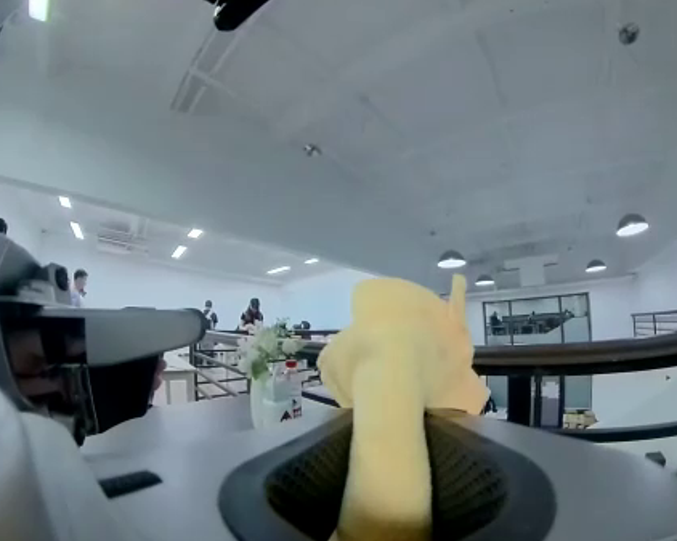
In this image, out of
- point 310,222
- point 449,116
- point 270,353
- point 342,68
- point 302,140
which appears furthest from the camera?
point 310,222

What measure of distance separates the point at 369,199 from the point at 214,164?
2.60m

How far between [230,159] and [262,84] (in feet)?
3.29

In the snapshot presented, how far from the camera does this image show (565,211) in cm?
348.1

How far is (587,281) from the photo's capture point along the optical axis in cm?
383.7

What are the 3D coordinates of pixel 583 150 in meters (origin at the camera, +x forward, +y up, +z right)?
(2.179, 1.849, 3.372)

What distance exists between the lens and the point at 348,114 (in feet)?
9.04

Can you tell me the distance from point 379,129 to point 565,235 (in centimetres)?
511.7

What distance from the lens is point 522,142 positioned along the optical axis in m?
2.52

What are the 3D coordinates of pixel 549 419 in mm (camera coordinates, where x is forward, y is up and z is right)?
(4694, -4514, 6109)

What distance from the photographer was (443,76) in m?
2.04

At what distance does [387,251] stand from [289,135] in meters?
2.77

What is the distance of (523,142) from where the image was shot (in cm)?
251.3

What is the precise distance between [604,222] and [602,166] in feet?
6.72

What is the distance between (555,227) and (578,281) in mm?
1505

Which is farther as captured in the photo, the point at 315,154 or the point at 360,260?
the point at 360,260

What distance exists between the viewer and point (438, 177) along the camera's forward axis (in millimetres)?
3622

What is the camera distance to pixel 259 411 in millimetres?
675

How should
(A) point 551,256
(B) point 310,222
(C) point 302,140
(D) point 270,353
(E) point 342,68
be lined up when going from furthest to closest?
(A) point 551,256 → (B) point 310,222 → (C) point 302,140 → (E) point 342,68 → (D) point 270,353

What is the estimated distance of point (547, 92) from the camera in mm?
1735

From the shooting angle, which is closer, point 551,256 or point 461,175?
point 461,175

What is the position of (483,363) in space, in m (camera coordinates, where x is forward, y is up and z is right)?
(0.508, -0.236, 0.359)
